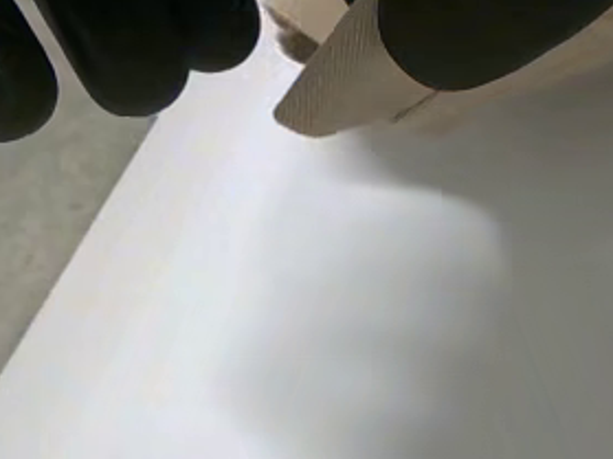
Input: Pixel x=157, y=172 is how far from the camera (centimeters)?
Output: ~50.1 cm.
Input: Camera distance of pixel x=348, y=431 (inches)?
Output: ~9.1 in.
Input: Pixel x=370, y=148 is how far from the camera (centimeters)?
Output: ~30.4 cm.
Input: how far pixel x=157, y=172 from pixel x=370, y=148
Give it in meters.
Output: ~0.225 m.
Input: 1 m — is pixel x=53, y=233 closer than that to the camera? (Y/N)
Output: Y.
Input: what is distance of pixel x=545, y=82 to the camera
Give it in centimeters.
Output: ~24.3 cm.
